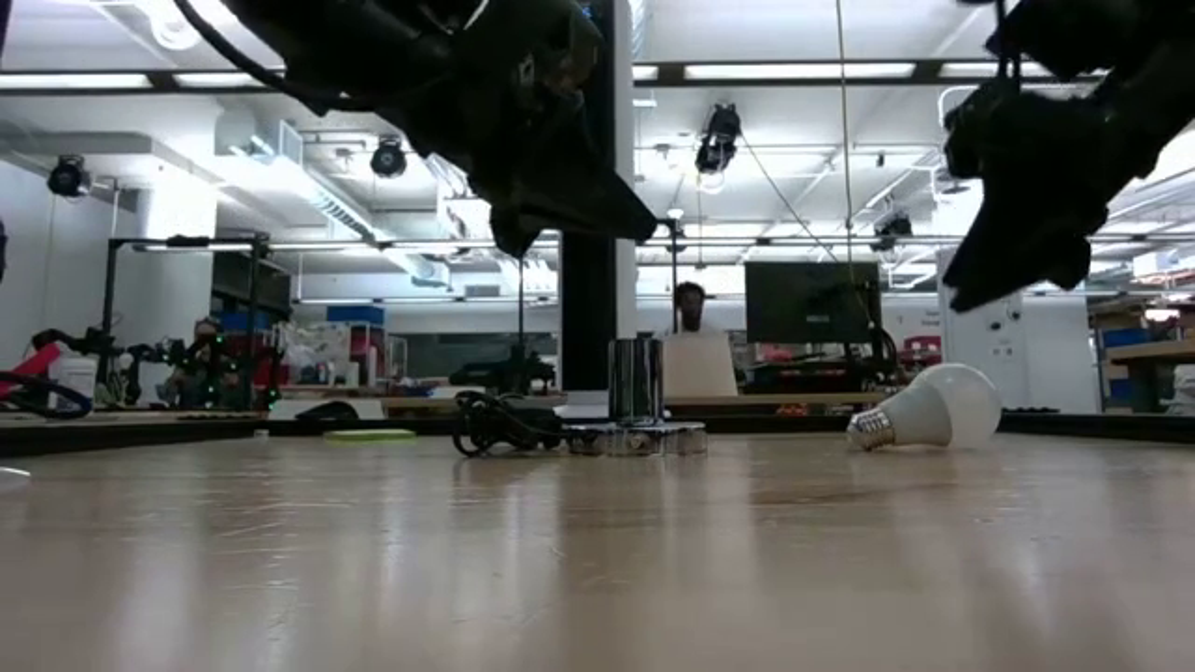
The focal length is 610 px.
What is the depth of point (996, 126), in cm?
35.3
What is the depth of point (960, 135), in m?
0.432
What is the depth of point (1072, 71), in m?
0.418
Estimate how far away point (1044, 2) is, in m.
0.389
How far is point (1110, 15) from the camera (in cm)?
37.8
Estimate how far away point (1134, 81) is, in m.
0.379
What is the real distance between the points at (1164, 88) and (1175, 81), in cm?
0.7
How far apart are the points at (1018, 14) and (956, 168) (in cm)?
10.5
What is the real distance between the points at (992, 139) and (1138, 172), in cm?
10.6
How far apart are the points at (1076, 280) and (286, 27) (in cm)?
55.3
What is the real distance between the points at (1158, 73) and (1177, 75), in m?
0.009
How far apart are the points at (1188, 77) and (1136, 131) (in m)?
0.042
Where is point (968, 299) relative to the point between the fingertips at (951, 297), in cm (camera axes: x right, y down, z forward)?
1.9, 0.1, 1.3
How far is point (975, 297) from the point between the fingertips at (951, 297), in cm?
2.6
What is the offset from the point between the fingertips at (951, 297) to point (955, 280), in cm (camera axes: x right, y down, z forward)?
-1.0, -1.0, -2.2
